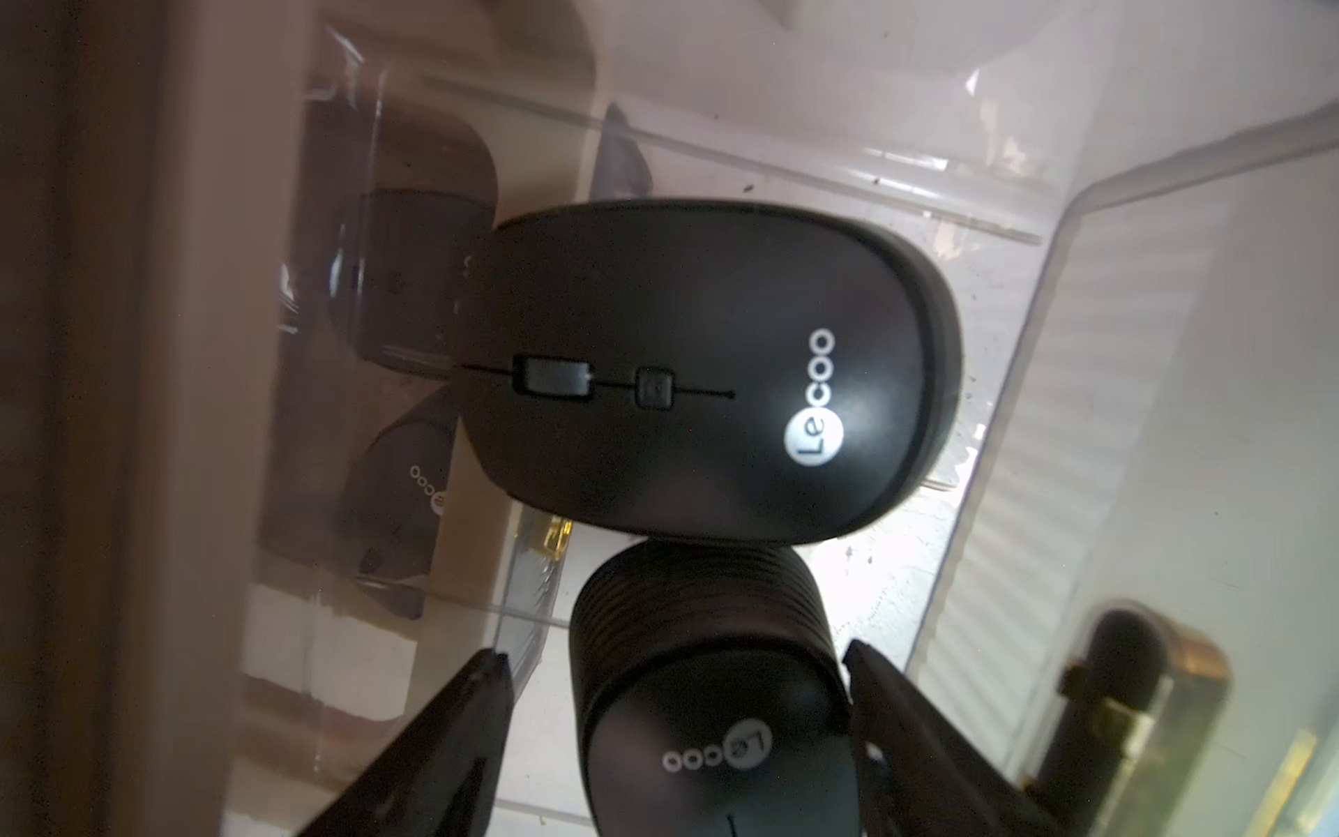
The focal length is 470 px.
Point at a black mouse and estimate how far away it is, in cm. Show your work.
Location: (710, 731)
Opposite edges: (572, 688), (844, 688)
Size in the image = 844 - 572 = 272 px
Physical size ≈ 5.4 cm
Depth = focal length × physical size / size in the image = 470 × 5.4 / 272 = 9.3 cm
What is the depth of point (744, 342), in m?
0.084
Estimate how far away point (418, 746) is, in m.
0.069
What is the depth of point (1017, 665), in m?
0.204
